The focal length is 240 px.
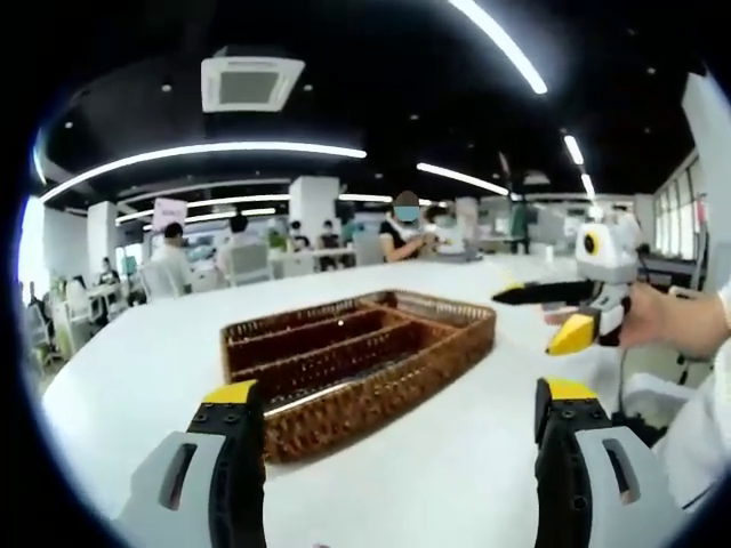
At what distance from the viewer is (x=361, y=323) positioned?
372mm

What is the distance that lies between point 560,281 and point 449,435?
226mm

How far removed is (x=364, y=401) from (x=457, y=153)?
428.9 centimetres

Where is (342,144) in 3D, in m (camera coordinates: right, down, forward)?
(-0.681, -2.008, 3.087)

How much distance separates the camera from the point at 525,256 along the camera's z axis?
1531 mm

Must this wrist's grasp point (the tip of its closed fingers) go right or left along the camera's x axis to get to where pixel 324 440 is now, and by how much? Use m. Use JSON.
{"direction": "left", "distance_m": 0.049}

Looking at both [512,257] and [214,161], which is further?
[214,161]

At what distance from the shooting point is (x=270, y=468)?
128mm

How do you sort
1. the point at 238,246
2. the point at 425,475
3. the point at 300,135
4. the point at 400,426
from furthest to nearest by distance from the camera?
1. the point at 300,135
2. the point at 238,246
3. the point at 400,426
4. the point at 425,475

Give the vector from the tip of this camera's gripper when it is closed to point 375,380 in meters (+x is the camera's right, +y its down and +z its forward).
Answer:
(-0.008, 0.031, 0.062)

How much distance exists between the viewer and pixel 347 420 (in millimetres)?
173

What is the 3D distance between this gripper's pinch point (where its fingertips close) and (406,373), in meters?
0.093

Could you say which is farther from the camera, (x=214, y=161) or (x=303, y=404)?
(x=214, y=161)

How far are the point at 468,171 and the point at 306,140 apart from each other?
9.532ft

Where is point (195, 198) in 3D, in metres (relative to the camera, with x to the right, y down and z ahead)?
(-3.609, -1.564, 3.245)

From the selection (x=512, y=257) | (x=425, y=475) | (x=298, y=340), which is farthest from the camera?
(x=512, y=257)

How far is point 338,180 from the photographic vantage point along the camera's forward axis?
13.806 feet

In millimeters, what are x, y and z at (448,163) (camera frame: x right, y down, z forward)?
(1100, -2169, 3987)

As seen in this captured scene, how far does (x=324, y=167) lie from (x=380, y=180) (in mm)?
1171

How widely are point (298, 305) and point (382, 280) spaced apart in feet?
1.242

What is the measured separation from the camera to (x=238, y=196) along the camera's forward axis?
3808 mm

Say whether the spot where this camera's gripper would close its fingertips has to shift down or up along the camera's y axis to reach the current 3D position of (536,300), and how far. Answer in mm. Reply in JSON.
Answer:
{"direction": "up", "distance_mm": 27}

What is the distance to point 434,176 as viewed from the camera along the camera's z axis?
437.2 centimetres

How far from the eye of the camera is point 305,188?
3.804m

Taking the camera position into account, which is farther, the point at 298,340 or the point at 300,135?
the point at 300,135

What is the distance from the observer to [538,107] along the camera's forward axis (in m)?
2.083

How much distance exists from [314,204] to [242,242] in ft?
7.812
